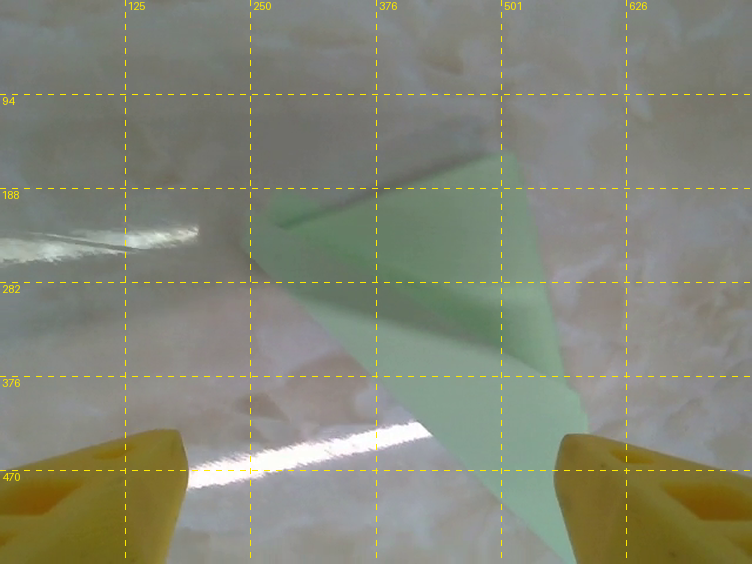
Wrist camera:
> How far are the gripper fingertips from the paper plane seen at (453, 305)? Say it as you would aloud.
Sixty-six millimetres
